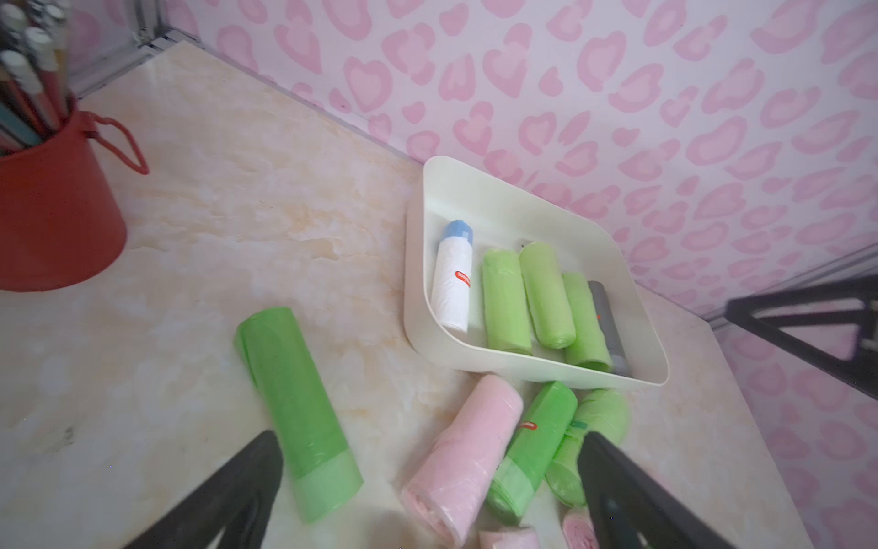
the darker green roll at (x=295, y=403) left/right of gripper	Left
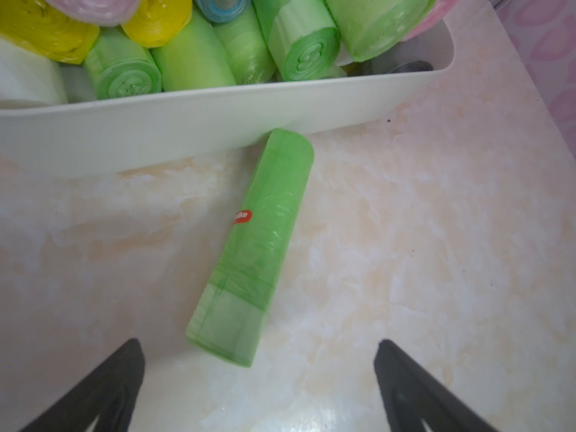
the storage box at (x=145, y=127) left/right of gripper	Left
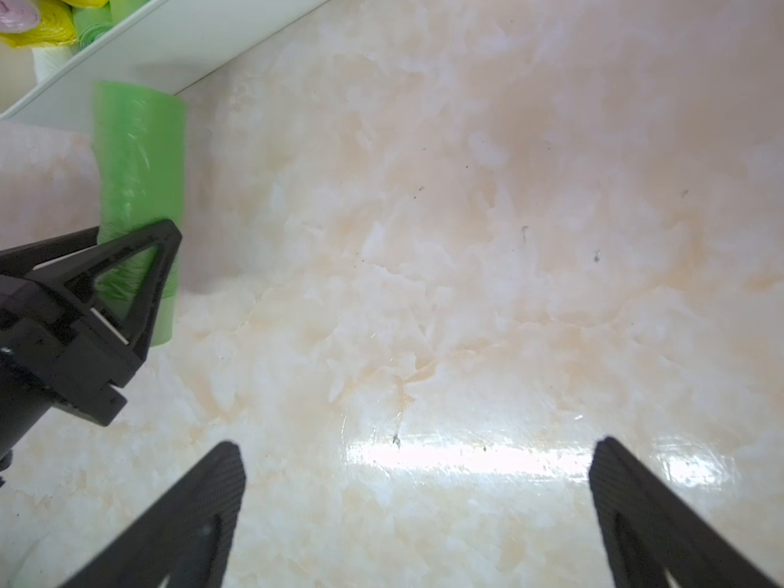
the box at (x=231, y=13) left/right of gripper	Left
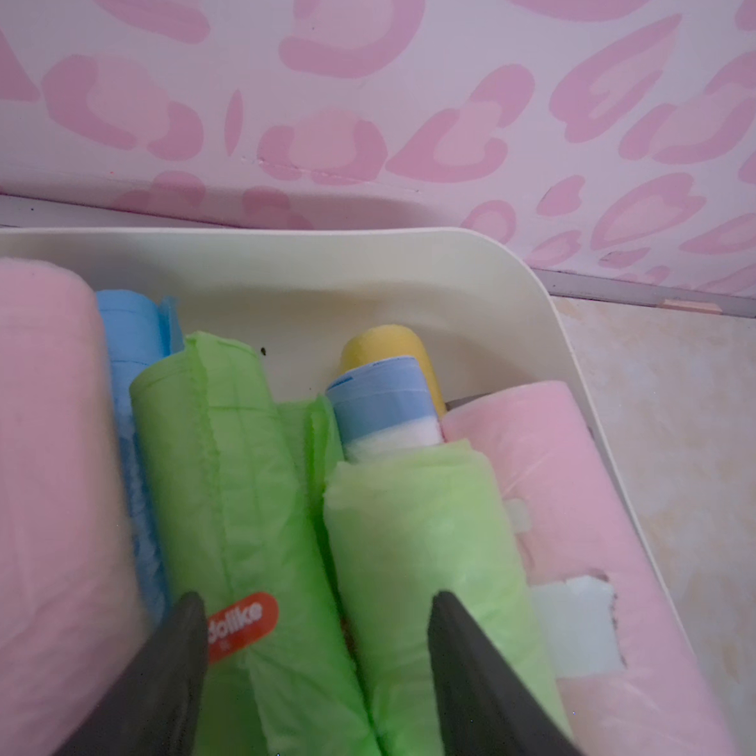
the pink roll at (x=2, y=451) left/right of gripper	Left
